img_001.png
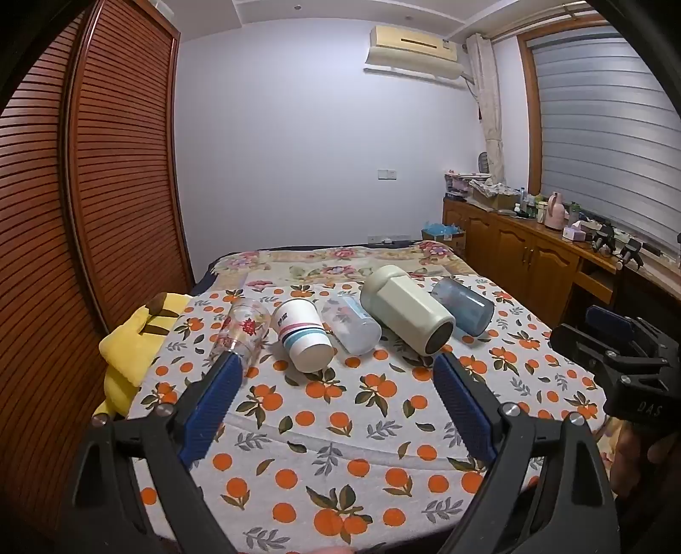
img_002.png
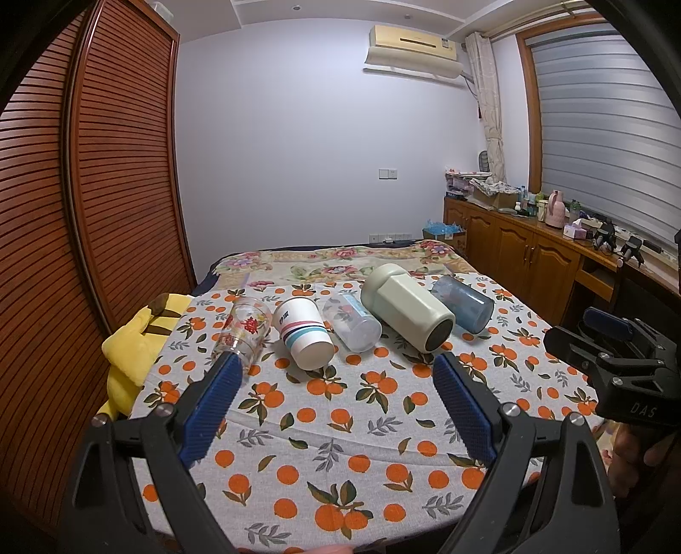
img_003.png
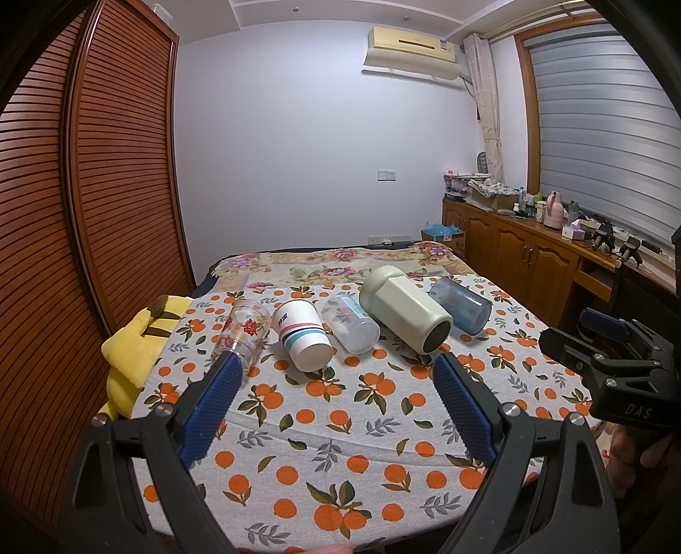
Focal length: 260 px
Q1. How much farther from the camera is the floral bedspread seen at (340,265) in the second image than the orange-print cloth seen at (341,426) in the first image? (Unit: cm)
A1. 111.0 cm.

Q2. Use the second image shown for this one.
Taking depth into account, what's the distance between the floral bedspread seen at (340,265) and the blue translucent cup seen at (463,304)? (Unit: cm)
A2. Roughly 100.7 cm.

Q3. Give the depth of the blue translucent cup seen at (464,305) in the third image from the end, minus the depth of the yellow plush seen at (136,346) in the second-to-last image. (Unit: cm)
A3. -6.6 cm.

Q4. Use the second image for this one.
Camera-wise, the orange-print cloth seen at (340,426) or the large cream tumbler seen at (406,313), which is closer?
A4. The orange-print cloth.

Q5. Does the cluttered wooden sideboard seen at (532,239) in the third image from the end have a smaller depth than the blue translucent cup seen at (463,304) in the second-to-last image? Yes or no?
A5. No.

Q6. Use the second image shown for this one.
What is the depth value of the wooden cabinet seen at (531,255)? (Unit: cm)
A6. Roughly 130.0 cm.

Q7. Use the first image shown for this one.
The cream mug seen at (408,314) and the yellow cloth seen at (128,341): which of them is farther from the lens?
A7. The yellow cloth.

